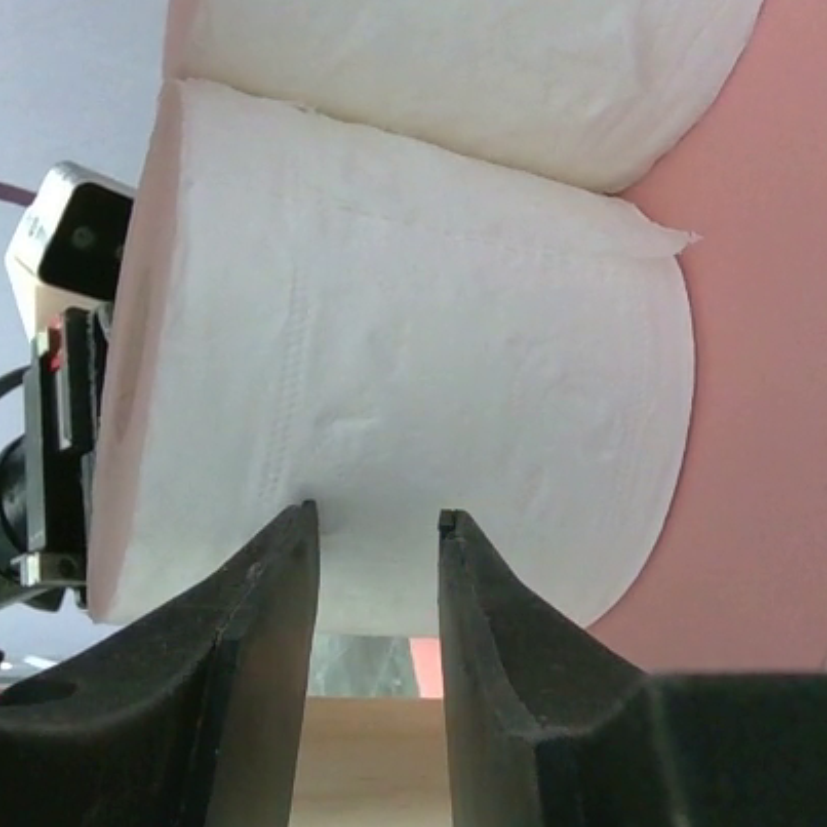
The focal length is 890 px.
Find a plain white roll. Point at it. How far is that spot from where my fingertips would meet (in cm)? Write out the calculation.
Where the fingertips would meet: at (373, 524), depth ≈ 14.9 cm
Plain white roll: at (401, 353), depth ≈ 15.0 cm
Forward = object depth − fingertip depth = 15.0 − 14.9 = 0.1 cm
Right of the fingertips ≈ 0.5 cm
Down from the fingertips ≈ -2.8 cm
Distance = √(forward² + right² + down²) = √(0.1² + 0.5² + (-2.8)²) = 2.8 cm
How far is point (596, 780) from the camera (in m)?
0.040
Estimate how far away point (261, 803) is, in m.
0.097
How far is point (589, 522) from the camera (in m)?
0.171
